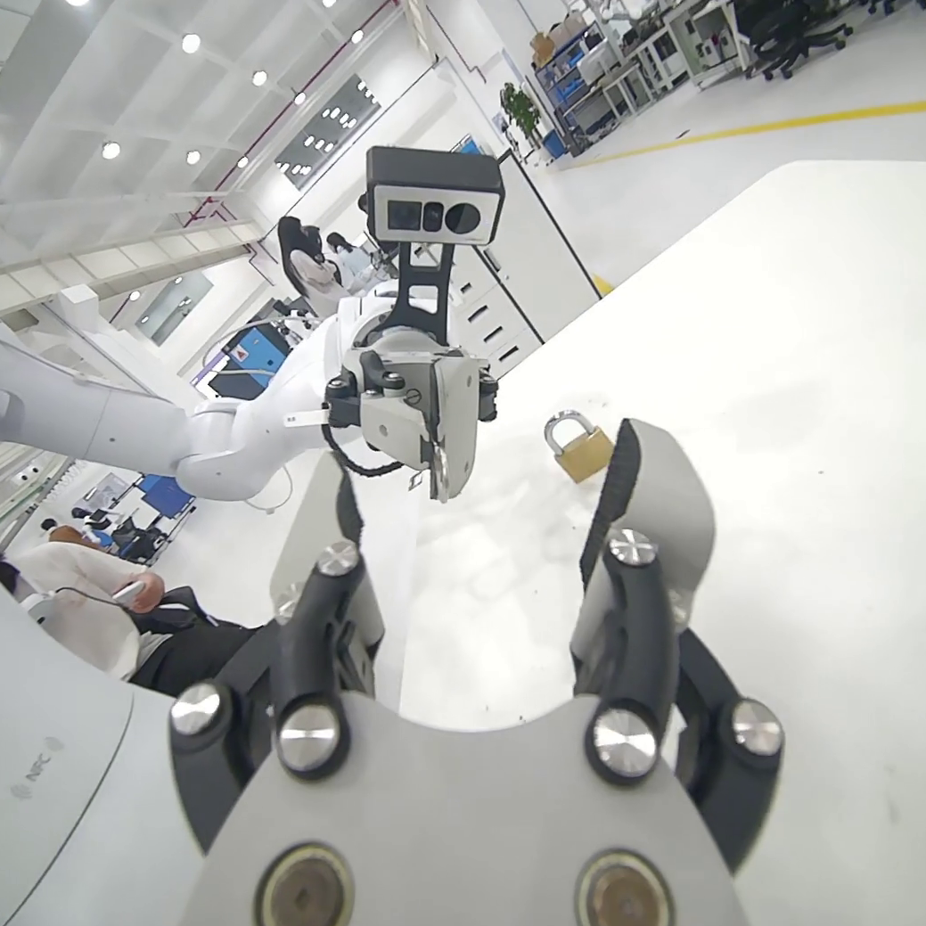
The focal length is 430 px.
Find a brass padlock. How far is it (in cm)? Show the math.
Position in the image: (592, 452)
Edges: (556, 461), (596, 427)
Apparent span = sqrt((596 - 556)**2 + (461 - 427)**2) = 52 px
Actual span ~ 4.2 cm
Distance = focal length * actual span / apparent span = 430 * 4.2 / 52 = 34.7 cm
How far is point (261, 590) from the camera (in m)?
2.487
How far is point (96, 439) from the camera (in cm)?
43.8
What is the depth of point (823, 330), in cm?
29.5
